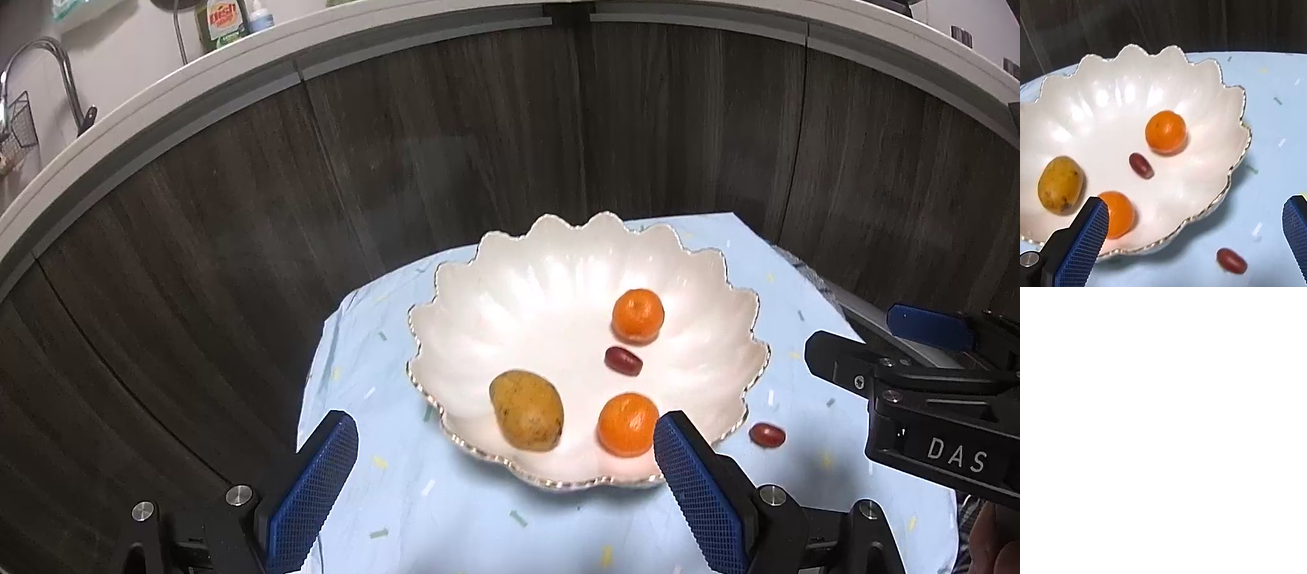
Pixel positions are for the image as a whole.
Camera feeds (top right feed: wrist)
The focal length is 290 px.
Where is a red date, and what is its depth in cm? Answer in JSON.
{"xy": [1140, 166], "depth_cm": 29.9}
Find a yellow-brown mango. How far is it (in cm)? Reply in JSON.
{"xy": [1059, 184], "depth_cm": 26.5}
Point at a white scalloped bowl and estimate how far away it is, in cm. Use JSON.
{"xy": [1097, 100], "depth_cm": 37.7}
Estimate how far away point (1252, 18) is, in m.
0.591
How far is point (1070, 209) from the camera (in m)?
0.276
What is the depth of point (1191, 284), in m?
0.227
